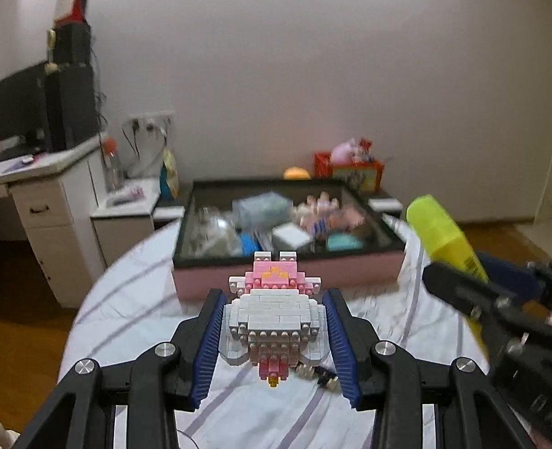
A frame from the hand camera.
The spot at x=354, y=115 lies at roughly 4.6 ft from the camera.
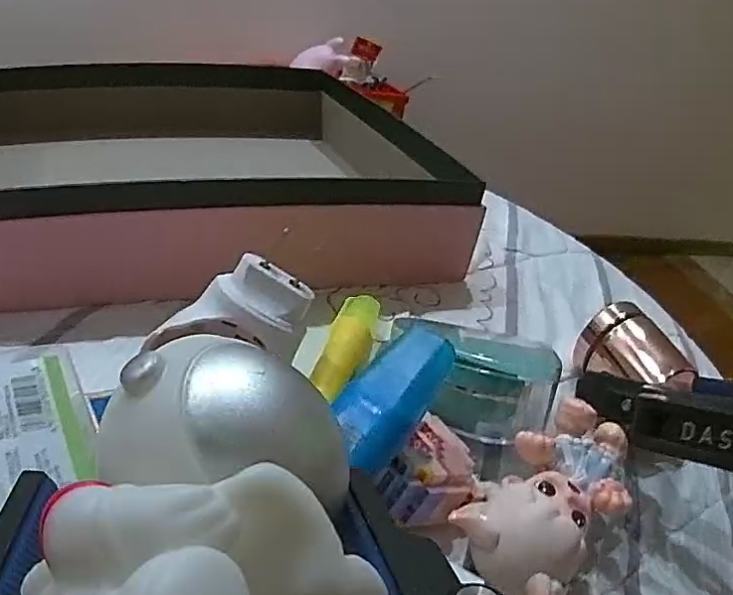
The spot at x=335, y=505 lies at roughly 0.3 ft from the camera.
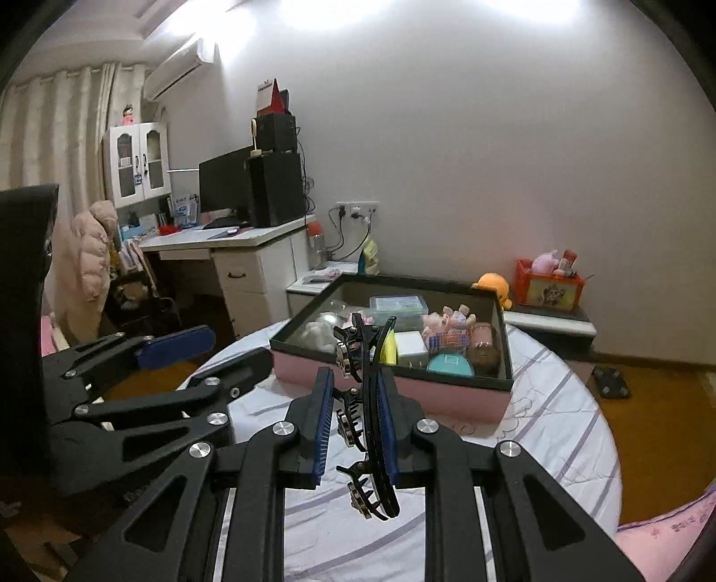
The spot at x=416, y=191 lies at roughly 4.1 ft from the camera.
